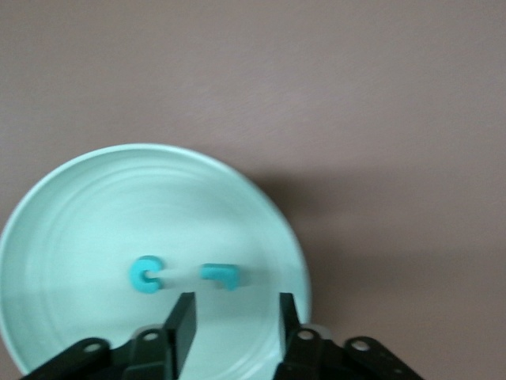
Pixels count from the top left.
<question>wrist view, how much up or down to line the jaws with the pale mint-green round plate at <94, 206> (centimetres)?</question>
<answer>5.1 centimeters up in the tool frame.</answer>
<question>The pale mint-green round plate at <94, 206> sideways from the fingers: how far (centimetres)?</question>
<answer>9.4 centimeters to the left or so.</answer>
